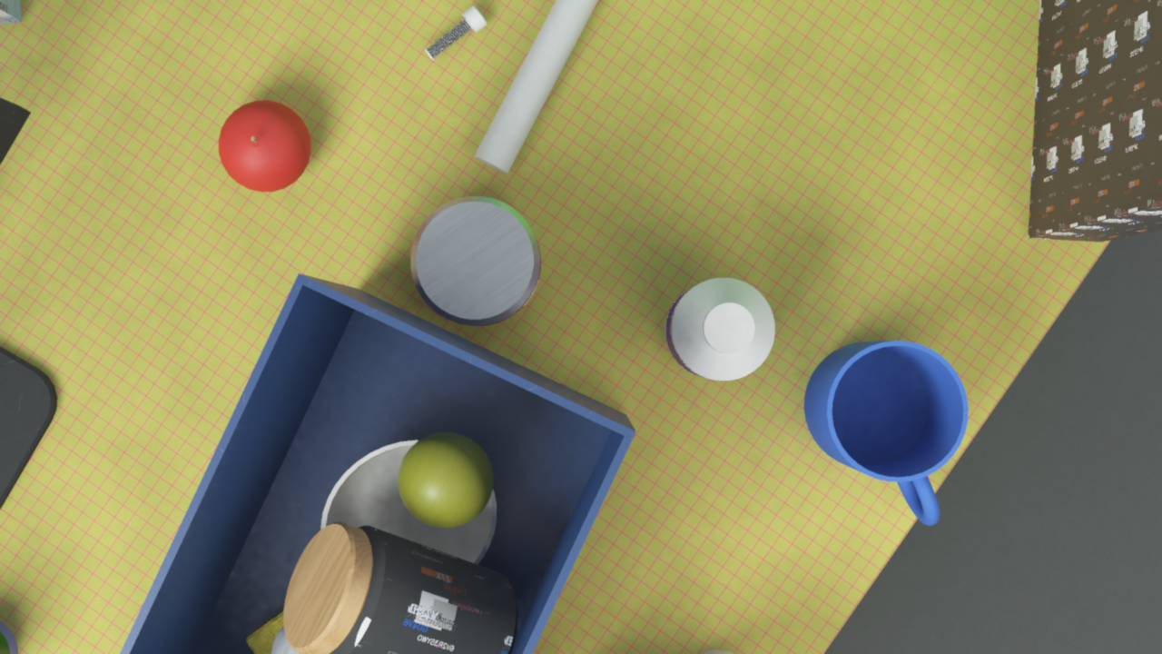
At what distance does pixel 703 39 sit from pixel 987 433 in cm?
86.7

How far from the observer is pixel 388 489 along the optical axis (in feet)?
3.386

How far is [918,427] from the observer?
1074 mm

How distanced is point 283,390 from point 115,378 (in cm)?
18.8

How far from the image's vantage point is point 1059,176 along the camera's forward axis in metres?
1.012

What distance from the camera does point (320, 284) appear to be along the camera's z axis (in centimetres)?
86.1

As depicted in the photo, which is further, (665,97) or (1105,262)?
(1105,262)

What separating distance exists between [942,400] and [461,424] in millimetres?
316

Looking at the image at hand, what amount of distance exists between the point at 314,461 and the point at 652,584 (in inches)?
9.50

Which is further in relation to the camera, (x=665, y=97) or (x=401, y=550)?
(x=665, y=97)

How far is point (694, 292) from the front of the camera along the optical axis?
98.1 centimetres

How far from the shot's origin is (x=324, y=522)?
998mm

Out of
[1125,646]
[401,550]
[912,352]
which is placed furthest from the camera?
[1125,646]

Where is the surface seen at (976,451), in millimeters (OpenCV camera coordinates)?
(443, 140, 1799)

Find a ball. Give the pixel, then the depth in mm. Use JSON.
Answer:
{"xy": [445, 480], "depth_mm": 954}

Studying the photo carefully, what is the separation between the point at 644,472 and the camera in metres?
1.079

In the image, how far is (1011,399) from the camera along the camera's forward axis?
180.0 centimetres

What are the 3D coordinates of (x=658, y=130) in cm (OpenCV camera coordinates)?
(5.2, -13.2, 108.1)

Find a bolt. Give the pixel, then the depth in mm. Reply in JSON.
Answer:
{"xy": [463, 27], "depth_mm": 1072}
